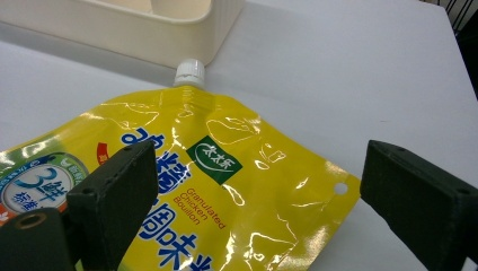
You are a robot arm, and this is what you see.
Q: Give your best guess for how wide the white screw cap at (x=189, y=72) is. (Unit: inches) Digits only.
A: 0.7
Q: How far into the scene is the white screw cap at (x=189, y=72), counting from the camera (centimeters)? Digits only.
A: 16.5
